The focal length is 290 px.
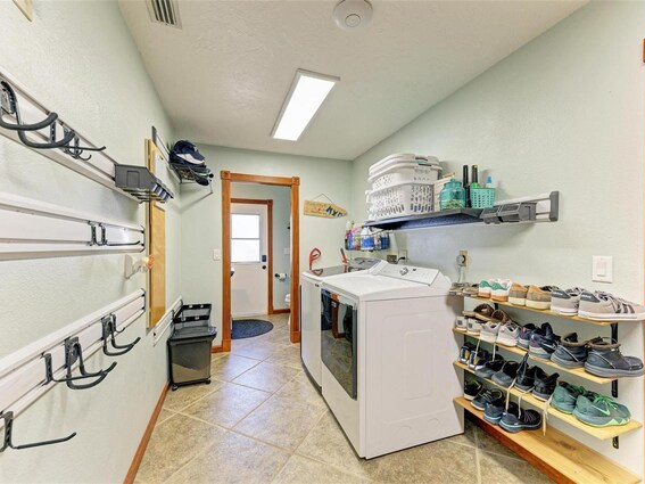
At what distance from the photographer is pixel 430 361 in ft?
6.14

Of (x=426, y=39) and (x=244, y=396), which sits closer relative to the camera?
(x=426, y=39)

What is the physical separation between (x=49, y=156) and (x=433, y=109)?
253cm

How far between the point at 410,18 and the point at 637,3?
974 mm

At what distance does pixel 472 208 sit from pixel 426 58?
3.32 feet

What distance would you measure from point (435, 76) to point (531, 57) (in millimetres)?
572

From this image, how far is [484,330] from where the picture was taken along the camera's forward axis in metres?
1.70

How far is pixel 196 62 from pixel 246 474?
8.35ft

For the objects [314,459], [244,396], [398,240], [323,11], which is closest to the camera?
[323,11]

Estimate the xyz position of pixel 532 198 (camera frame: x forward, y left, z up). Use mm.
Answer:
(1648, -1220, 249)

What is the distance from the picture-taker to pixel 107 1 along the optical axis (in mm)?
1344

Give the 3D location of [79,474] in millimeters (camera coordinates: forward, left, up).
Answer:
(1053, 872, -833)

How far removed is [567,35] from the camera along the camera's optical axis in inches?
59.4

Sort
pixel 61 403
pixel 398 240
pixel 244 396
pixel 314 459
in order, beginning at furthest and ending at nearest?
1. pixel 398 240
2. pixel 244 396
3. pixel 314 459
4. pixel 61 403

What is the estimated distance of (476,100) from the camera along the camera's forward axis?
205cm

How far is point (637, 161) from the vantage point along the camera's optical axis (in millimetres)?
1257

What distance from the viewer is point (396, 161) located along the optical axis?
224 centimetres

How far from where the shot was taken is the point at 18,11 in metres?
0.78

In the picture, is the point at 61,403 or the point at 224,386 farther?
the point at 224,386

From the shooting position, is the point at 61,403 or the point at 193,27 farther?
the point at 193,27

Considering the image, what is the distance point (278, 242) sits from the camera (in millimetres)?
5396

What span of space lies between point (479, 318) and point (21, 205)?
82.7 inches

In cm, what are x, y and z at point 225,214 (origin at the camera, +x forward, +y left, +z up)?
(354, 117, 33)
